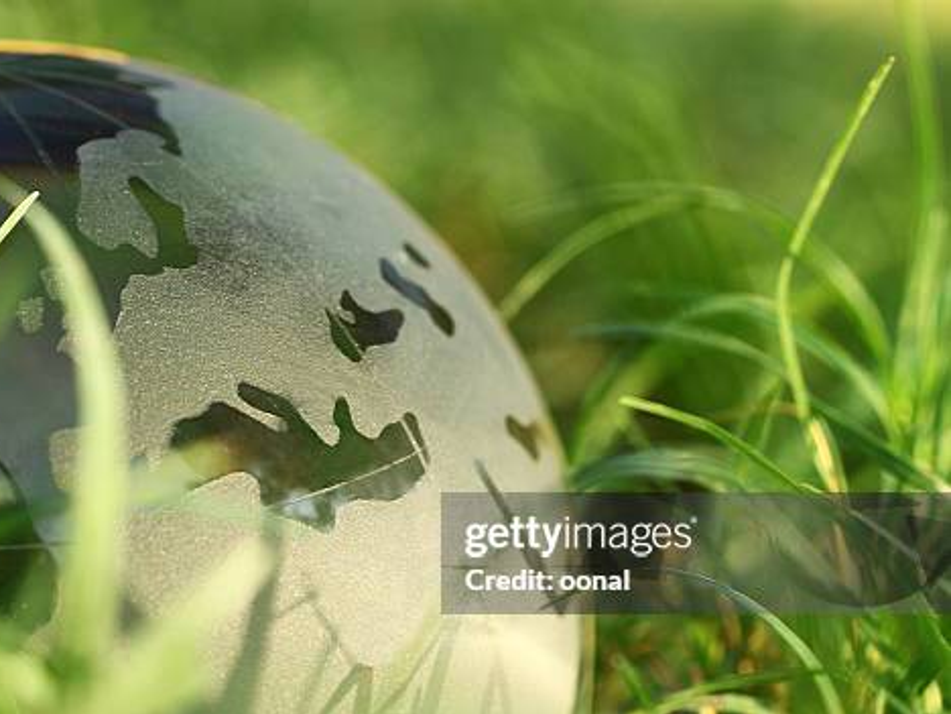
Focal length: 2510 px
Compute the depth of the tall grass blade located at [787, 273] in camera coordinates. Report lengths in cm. about 26.5 centimetres
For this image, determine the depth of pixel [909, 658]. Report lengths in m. about 0.249 metres
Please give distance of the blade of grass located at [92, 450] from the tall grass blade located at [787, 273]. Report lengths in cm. about 10.8 centimetres
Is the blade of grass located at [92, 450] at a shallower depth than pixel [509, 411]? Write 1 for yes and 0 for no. 1
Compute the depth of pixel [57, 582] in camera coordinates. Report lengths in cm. about 20.9 centimetres
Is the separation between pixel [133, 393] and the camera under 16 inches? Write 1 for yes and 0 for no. 1
